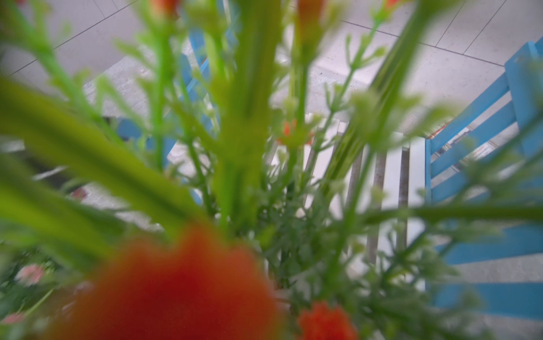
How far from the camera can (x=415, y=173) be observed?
271 millimetres

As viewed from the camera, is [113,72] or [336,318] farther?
[113,72]

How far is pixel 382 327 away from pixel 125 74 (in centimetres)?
60.4

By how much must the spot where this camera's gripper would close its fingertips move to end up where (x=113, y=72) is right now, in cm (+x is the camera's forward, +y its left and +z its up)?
(36.5, 36.8, 28.4)

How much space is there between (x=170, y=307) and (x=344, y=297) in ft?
0.23

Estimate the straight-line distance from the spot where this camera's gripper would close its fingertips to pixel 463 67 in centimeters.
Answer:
39.8

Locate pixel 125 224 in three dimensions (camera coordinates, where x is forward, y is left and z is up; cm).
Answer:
(4.4, 3.3, -1.0)

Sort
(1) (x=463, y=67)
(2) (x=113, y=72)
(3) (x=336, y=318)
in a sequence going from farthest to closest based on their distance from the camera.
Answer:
(2) (x=113, y=72)
(1) (x=463, y=67)
(3) (x=336, y=318)

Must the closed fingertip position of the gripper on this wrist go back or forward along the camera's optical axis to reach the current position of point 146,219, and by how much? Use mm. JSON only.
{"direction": "back", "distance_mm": 48}

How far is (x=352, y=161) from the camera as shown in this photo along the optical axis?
0.236 feet

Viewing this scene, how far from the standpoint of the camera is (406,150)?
28.9 cm

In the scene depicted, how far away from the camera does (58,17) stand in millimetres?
417

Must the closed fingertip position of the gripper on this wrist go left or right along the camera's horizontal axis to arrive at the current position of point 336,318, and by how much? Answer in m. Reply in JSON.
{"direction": "right", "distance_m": 0.025}

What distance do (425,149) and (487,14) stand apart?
16.2 cm

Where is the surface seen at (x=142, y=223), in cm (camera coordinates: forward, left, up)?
(4.7, 3.0, -1.1)

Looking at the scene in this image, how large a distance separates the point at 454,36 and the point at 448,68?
4.1cm

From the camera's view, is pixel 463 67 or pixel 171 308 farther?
pixel 463 67

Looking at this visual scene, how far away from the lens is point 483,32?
248 millimetres

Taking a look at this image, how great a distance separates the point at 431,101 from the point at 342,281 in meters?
0.38

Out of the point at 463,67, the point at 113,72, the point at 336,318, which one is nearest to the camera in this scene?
the point at 336,318

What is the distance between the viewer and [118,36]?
20.64 inches

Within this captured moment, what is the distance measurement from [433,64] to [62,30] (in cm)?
74.9

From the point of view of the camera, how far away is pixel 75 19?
44.2 centimetres

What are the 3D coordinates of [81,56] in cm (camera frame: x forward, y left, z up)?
(47.4, 45.9, 27.8)

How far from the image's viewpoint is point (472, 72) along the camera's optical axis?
0.28 m

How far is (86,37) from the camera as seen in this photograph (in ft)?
1.54

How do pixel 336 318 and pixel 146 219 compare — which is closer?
pixel 146 219
